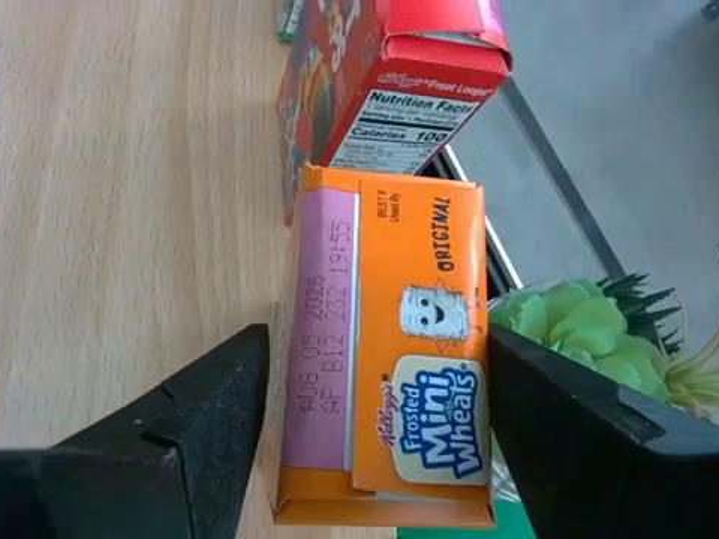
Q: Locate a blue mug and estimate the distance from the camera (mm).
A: not in view
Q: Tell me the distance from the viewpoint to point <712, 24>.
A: 2286 mm
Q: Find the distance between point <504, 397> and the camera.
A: 94 mm
